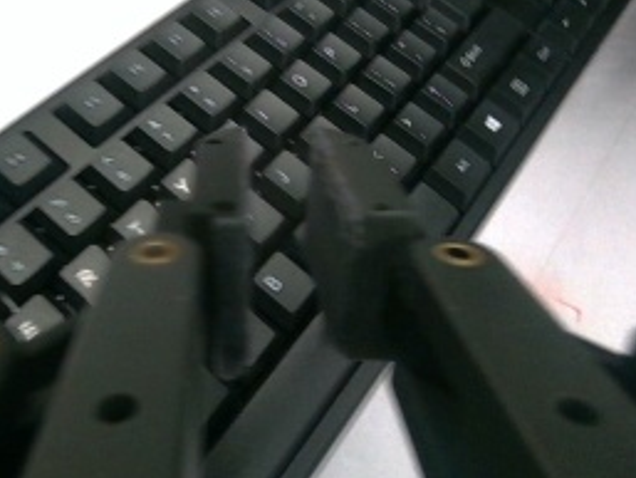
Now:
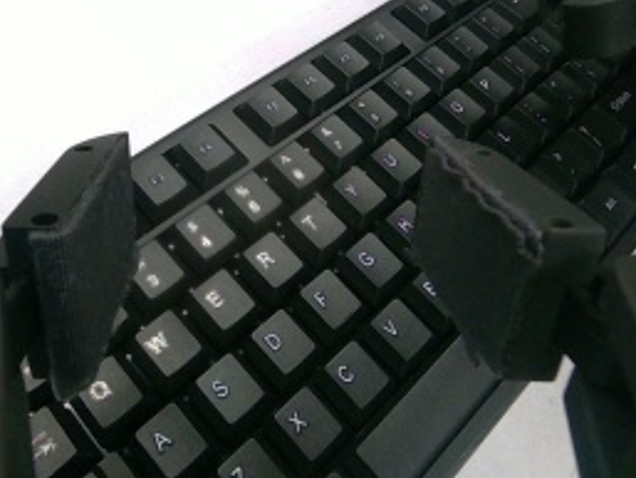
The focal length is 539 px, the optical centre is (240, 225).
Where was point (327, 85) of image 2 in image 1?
[157, 72]
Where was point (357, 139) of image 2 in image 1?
[190, 128]
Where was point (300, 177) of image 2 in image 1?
[127, 177]
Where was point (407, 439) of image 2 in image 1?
[250, 453]
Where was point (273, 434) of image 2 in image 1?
hidden
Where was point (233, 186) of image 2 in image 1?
[50, 199]
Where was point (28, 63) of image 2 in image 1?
out of view
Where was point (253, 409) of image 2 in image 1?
hidden
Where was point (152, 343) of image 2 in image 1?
out of view
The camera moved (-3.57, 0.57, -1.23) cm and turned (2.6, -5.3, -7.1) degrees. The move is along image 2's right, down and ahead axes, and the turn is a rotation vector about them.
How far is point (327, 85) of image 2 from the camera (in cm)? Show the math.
Same point in image 1: (157, 72)
Lens distortion: small
With the camera's turn undone = (157, 72) rotated by (-2.6, 5.3, 7.1) degrees = (226, 93)
Disparity in x = 226 - 327 = -101 px
Pixels from centre = 226 - 240 = -14 px
Depth = (focal length * move right - pixels from centre * move ahead) / disparity = (539 * (-3.57) - (-14) * (-1.23)) / (-101) = (-1924.23 - 17.22) / (-101) = -1941.45 / (-101) = 19.2 cm
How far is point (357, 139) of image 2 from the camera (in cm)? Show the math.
Same point in image 1: (190, 128)
Lens distortion: small
With the camera's turn undone = (190, 128) rotated by (-2.6, 5.3, 7.1) degrees = (251, 151)
Disparity in x = 251 - 357 = -106 px
Pixels from centre = 251 - 240 = 11 px
Depth = (focal length * move right - pixels from centre * move ahead) / disparity = (539 * (-3.57) - 11 * (-1.23)) / (-106) = (-1924.23 - (-13.53)) / (-106) = -1910.7 / (-106) = 18.0 cm
